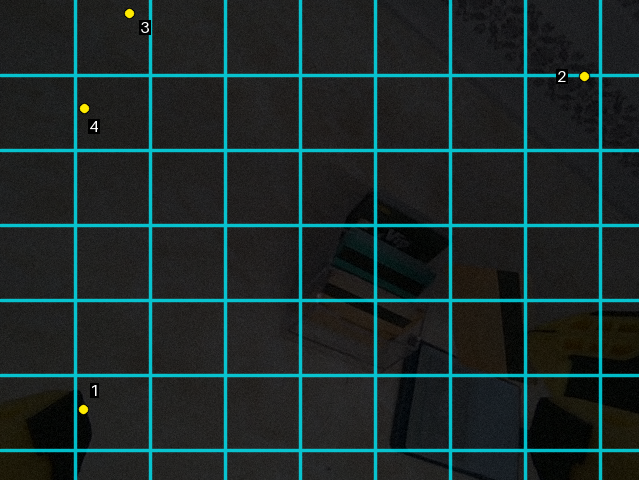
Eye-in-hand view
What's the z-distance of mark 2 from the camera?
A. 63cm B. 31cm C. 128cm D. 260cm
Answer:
A.
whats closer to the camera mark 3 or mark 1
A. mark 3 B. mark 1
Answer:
B.
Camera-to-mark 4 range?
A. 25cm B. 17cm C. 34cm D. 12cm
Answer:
C.
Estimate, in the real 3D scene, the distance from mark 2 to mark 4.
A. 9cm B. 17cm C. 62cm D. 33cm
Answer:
C.
